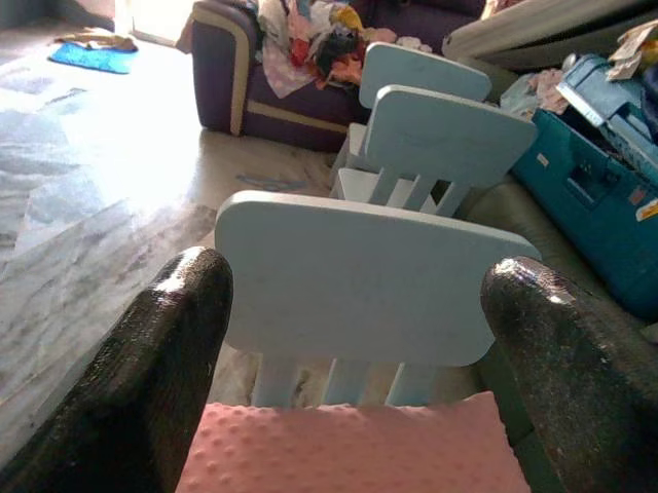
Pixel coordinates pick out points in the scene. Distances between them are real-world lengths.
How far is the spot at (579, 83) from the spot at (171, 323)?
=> I get 1206 mm.
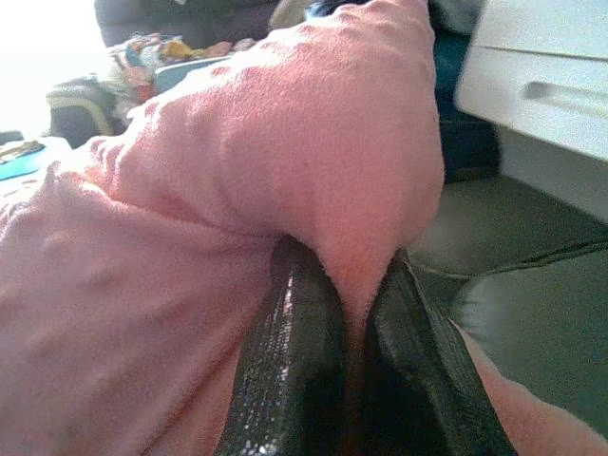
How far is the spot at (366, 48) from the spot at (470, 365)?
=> I get 87 mm.
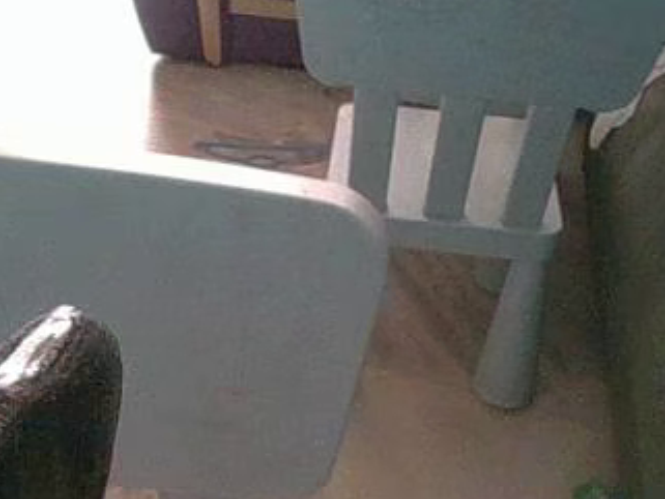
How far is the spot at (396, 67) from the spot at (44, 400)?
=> I get 837 mm.
